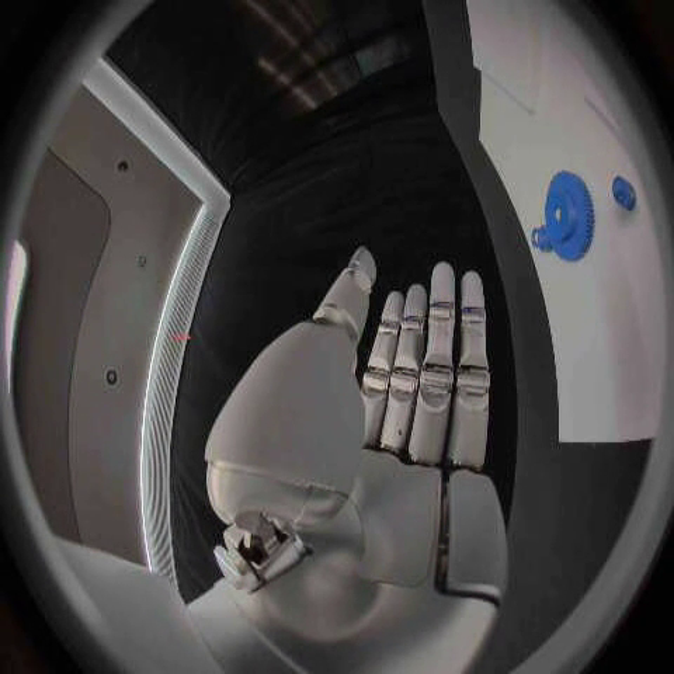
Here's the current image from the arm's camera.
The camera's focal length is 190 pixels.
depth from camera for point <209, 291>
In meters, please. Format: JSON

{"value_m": 1.176}

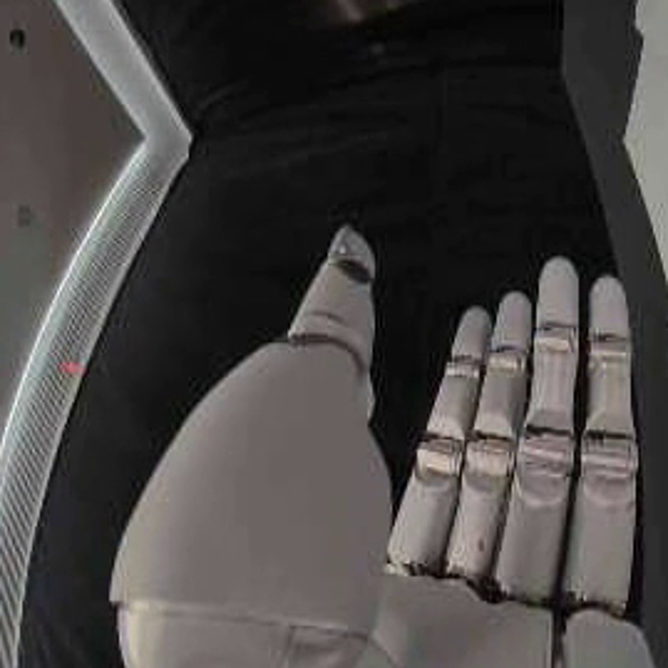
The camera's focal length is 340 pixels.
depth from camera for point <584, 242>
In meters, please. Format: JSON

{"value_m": 0.666}

